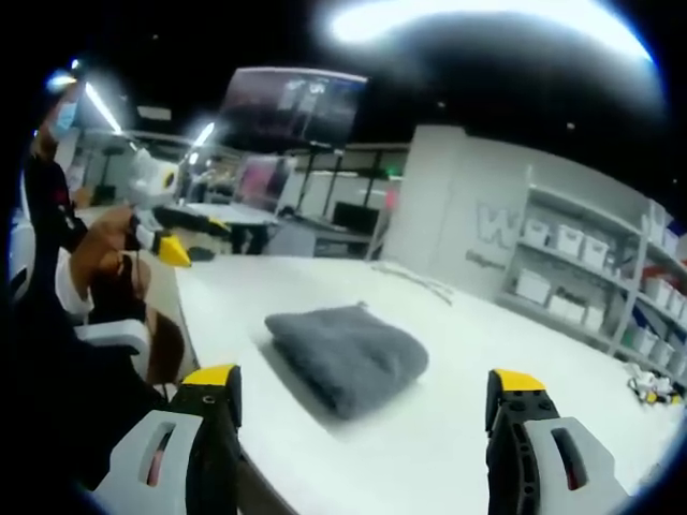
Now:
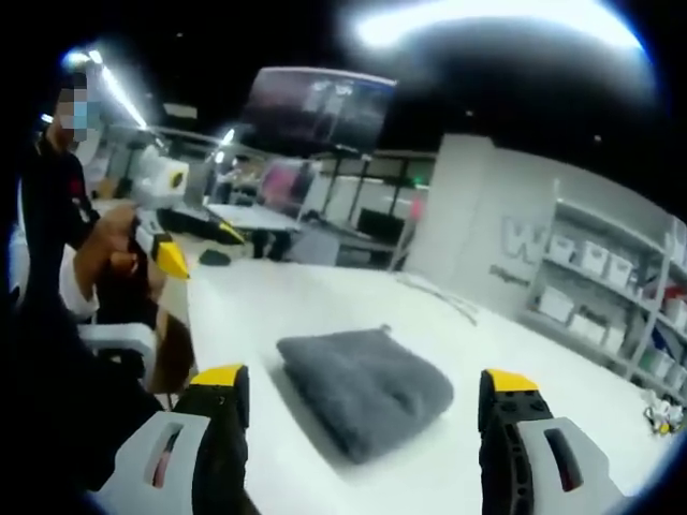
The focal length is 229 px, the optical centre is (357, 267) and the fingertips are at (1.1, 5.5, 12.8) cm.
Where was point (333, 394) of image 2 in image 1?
[318, 359]
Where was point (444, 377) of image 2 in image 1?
[419, 343]
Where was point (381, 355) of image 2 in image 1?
[359, 326]
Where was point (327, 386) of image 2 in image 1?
[313, 353]
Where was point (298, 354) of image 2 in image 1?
[285, 328]
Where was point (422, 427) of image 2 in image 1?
[401, 387]
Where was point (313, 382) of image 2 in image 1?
[300, 350]
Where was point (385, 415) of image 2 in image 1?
[367, 375]
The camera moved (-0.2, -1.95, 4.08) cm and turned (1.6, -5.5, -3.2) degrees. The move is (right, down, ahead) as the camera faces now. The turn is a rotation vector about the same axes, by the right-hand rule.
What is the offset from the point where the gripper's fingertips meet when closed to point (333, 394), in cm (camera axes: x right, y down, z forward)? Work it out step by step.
Match in image 1: (318, 359)
Lens distortion: too large to triangulate
Depth by eye ≈ 20.5 cm
Right of the camera ≈ -2.4 cm
Down from the camera ≈ 12.8 cm
Offset = (right, down, depth) − fingertips = (-2.4, 12.8, 20.5) − (1.1, 5.5, 12.8) = (-3.5, 7.3, 7.7) cm
Between the fingers? no
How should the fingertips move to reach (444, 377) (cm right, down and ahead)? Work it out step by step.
Match in image 1: (419, 343)
Lens distortion: too large to triangulate
Depth by eye ≈ 26.5 cm
Right of the camera ≈ 11.7 cm
Down from the camera ≈ 14.7 cm
Offset = (right, down, depth) − fingertips = (11.7, 14.7, 26.5) − (1.1, 5.5, 12.8) = (10.6, 9.2, 13.7) cm
Between the fingers? no
